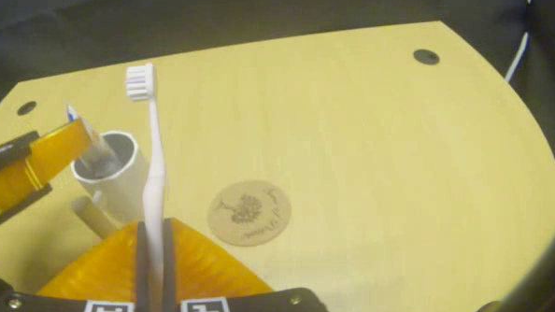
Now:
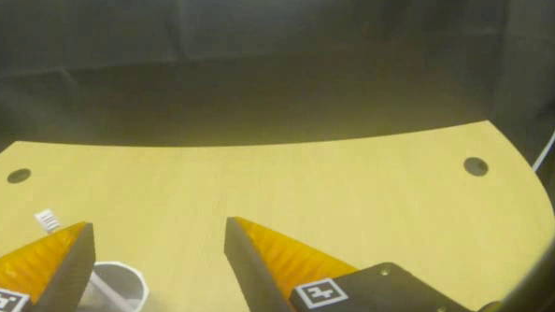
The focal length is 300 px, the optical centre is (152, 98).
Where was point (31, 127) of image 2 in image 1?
[28, 67]
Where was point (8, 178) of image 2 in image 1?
[18, 112]
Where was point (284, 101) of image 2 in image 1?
[239, 9]
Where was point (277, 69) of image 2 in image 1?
out of view
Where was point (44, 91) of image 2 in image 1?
[35, 34]
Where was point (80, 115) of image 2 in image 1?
[71, 49]
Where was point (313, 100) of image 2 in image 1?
[263, 6]
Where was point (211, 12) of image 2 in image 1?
out of view
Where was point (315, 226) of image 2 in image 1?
[273, 100]
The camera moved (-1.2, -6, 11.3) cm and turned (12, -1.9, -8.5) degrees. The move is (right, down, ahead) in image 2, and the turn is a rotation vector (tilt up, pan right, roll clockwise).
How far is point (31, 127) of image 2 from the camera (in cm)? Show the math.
Same point in image 1: (28, 67)
Lens distortion: too large to triangulate
Estimated depth ≈ 81.3 cm
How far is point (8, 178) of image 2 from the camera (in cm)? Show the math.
Same point in image 1: (18, 112)
Lens distortion: too large to triangulate
Estimated depth ≈ 56.9 cm
